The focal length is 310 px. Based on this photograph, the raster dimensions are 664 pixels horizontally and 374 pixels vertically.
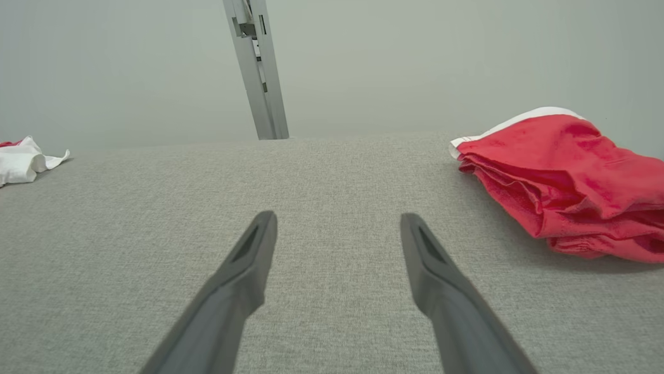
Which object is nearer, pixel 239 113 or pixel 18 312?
pixel 18 312

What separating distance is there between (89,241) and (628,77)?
0.961m

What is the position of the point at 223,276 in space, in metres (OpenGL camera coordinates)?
(-0.028, -0.023, -0.079)

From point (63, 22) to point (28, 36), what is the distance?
0.102m

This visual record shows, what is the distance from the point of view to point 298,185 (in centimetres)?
31.7

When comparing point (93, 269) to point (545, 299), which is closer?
point (545, 299)

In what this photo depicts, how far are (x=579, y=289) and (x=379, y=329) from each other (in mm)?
133

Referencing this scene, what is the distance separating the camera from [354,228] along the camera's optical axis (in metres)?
0.257

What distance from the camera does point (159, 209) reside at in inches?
11.90

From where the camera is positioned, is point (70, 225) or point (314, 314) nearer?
point (314, 314)

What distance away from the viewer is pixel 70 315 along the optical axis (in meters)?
0.210

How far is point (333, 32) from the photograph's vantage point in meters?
0.629

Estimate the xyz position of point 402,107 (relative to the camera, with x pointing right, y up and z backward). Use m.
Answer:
(0.159, 0.177, -0.705)

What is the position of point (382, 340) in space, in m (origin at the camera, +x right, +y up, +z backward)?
(0.030, -0.090, -0.180)

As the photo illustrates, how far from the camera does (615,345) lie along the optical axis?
0.167 meters

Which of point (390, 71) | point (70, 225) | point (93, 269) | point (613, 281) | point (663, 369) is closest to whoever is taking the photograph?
point (663, 369)

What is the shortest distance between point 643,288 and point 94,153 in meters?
0.643

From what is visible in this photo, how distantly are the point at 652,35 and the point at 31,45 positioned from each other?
1309 millimetres

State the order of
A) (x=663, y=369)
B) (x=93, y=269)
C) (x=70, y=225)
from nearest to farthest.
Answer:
(x=663, y=369) → (x=93, y=269) → (x=70, y=225)

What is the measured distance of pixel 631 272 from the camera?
20.6 centimetres

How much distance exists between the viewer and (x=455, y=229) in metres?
0.249

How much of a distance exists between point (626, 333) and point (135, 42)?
85.7cm

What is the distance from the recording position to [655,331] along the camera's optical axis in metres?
0.172
